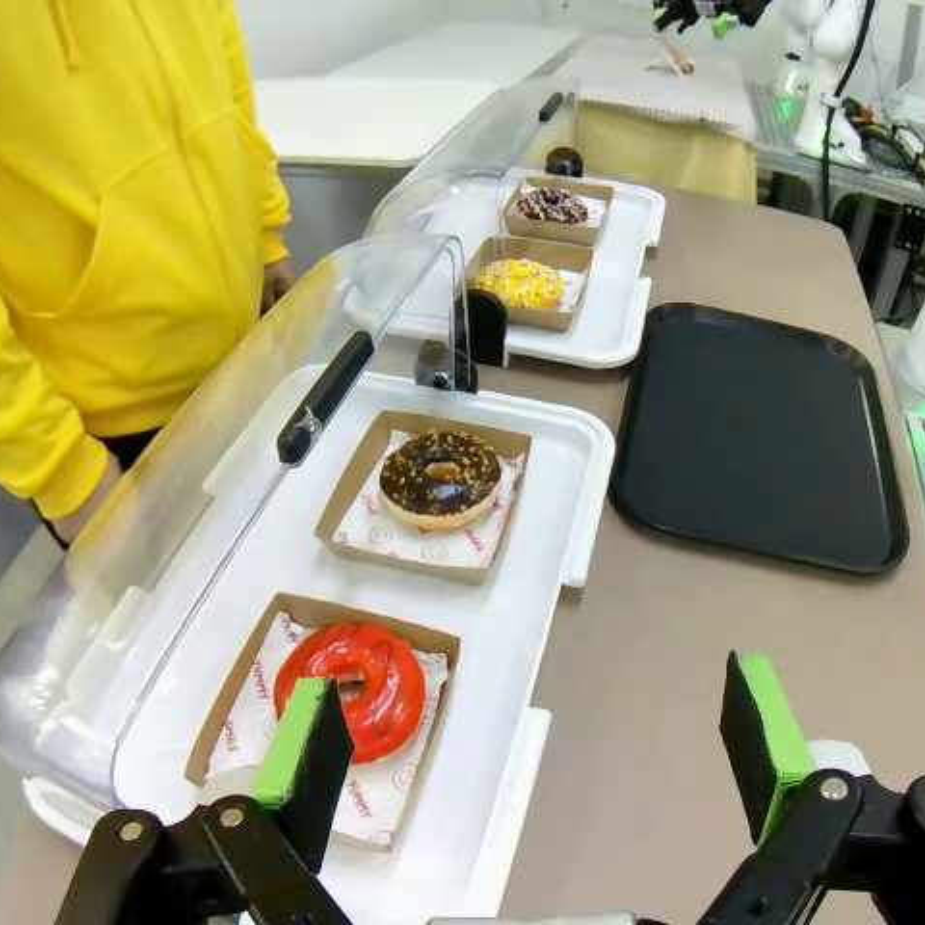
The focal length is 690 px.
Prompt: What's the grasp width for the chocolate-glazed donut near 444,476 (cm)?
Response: 9.0 cm.

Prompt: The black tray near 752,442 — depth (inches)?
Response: 24.0 in.

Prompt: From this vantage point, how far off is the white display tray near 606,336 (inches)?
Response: 27.7 in.

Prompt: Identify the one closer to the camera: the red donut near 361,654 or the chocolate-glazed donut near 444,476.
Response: The red donut.

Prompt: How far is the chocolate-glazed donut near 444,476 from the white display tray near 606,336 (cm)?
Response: 27.7 cm.

